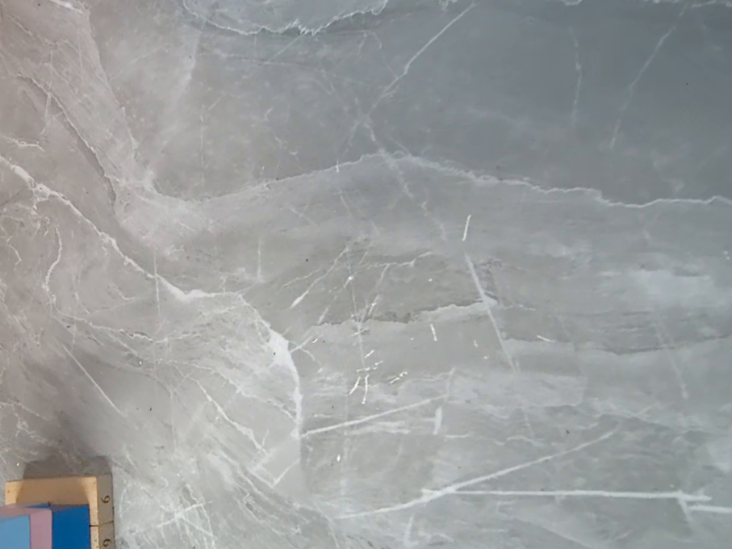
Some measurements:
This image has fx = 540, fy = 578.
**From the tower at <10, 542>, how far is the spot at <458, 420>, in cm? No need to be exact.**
approx 21 centimetres

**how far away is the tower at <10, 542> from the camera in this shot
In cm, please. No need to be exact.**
About 22 centimetres from the camera.

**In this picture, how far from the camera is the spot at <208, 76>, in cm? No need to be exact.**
Depth: 33 centimetres.

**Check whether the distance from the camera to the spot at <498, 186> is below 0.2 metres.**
no

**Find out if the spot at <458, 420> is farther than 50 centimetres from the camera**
no

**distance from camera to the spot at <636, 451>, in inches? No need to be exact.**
10 inches or so.

